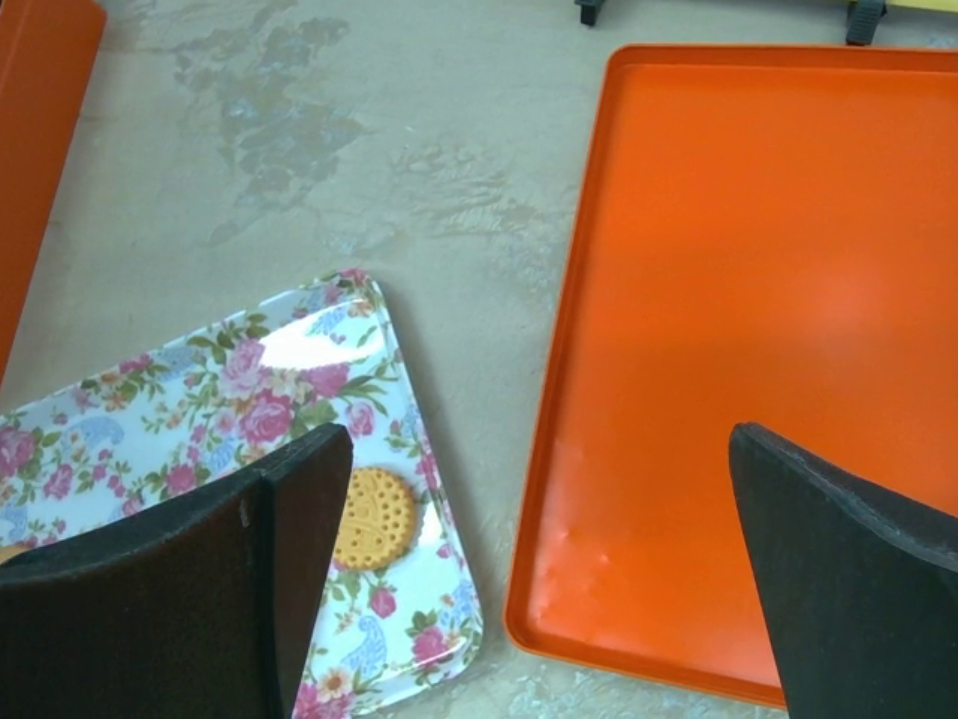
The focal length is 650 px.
> In this image, should the gripper shift left or right to widen the gap between itself and the orange tray at column 786, row 300?
A. right
B. left
B.
> Which direction, right or left, gets the orange tray at column 786, row 300 over to the flowered tray at column 190, row 411?
A. right
B. left
B.
> Which side of the yellow patterned cookie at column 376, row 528 are the gripper jaws on in the image, right or left?
A. left
B. right
B.
